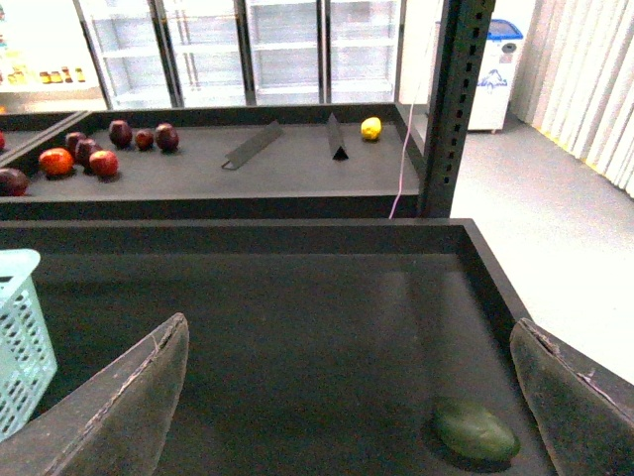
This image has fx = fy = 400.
Query: Tell me how far into the scene the green oval fruit located at (476, 432) sits, measured from the camera. In millimetres, please. Reply in plain English.
Result: Maybe 443 mm.
Query: How far does the dark tray floor located at (296, 326) lie from the point of view of this shot (millimetres)? Reply in plain English.
Result: Maybe 648 mm.
Query: Is the distance from the camera to the point at (248, 456) smaller than the distance from the camera to the point at (589, 402)? (Y/N)
Result: N
Query: Less than 500 mm between the lens and the steel post located at (455, 100)? (Y/N)
Result: N
